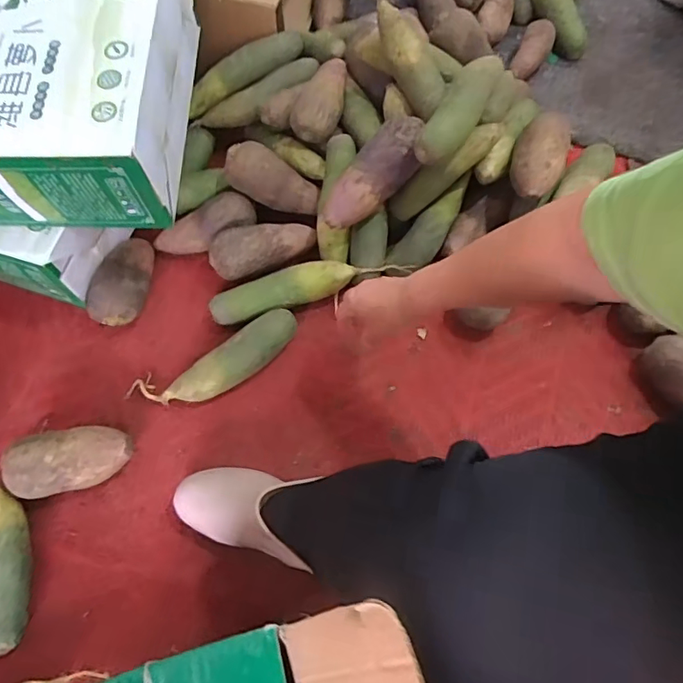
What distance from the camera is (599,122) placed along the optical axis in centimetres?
94.0

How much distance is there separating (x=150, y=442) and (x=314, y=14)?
0.945 meters

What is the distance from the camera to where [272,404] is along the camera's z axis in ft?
2.286

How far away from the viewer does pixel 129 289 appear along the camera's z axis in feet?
2.352

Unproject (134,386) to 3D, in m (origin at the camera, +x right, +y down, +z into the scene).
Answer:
(-0.285, 0.061, 0.701)

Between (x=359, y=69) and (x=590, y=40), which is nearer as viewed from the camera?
(x=359, y=69)

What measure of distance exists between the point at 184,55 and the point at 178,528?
63.0cm

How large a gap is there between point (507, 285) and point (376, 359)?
33.7 cm

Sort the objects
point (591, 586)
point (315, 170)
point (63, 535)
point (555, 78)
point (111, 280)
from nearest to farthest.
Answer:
1. point (591, 586)
2. point (63, 535)
3. point (111, 280)
4. point (315, 170)
5. point (555, 78)

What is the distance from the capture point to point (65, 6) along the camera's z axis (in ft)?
1.934

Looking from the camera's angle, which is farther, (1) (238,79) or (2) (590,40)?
(2) (590,40)

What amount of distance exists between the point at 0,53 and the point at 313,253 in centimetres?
44.0

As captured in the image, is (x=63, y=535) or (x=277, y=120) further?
(x=277, y=120)

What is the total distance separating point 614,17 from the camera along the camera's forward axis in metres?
1.085

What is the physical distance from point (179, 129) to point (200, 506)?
48.7 cm

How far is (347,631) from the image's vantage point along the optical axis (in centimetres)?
21.7

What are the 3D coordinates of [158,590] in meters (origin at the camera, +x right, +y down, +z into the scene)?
(-0.212, 0.288, 0.593)

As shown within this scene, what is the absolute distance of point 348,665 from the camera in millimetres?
216

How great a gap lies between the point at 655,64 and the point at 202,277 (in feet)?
3.317

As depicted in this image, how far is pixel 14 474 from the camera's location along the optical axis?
0.594 m

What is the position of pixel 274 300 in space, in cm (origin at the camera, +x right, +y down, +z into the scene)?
(-9.5, -5.9, 72.1)

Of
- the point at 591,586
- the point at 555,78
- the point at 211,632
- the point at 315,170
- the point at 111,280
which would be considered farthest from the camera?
the point at 555,78

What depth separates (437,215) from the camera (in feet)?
2.511
